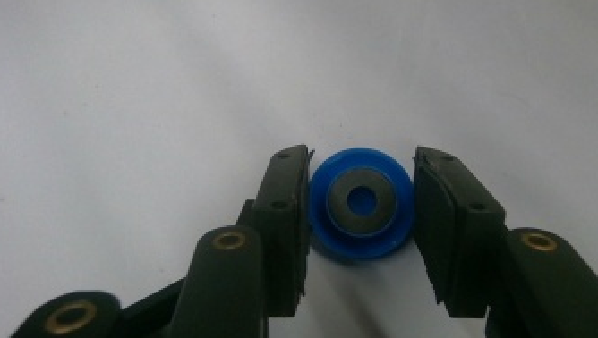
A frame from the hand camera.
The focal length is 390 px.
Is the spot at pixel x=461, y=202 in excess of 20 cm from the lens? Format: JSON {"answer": false}
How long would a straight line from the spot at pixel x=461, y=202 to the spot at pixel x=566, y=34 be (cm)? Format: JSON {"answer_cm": 11.1}
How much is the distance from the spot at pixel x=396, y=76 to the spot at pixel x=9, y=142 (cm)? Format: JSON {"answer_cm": 12.2}
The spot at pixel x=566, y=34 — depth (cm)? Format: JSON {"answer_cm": 13.5}
